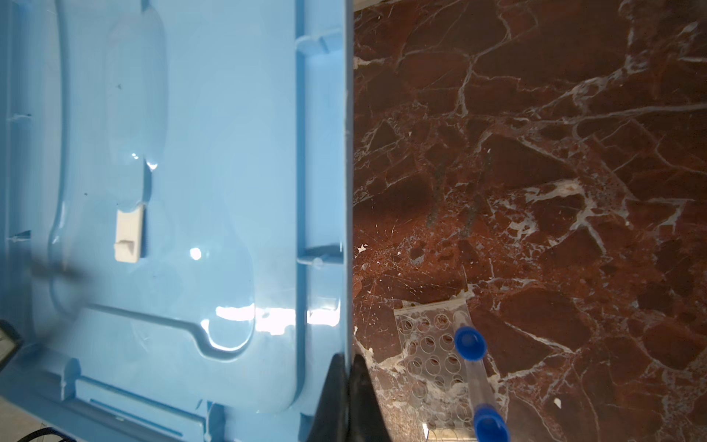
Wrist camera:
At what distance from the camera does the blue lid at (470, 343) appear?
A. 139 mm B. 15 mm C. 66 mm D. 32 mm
A.
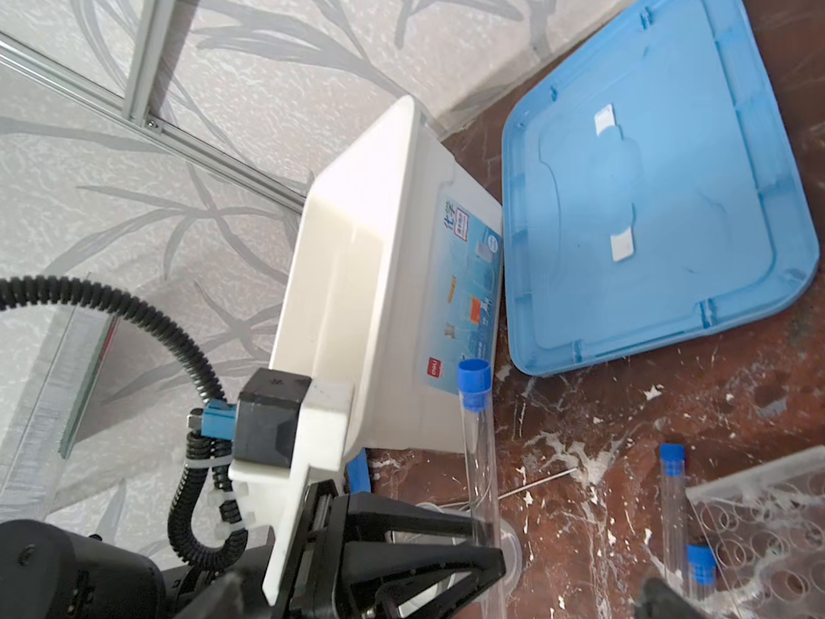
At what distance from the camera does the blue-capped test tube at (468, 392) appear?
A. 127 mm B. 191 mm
B.
